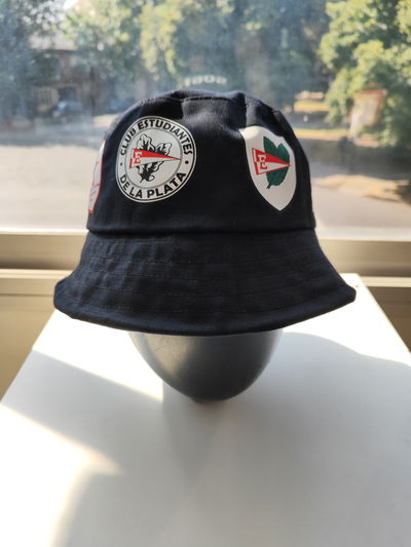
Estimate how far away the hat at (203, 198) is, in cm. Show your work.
Edges: (54, 290), (355, 290)
Actual size ≈ 25.6 cm
Apparent size = 355 − 54 = 301 px
Focal length ≈ 380 px
Distance from the camera = focal length × actual size / apparent size = 380 × 25.6 / 301 = 32.3 cm
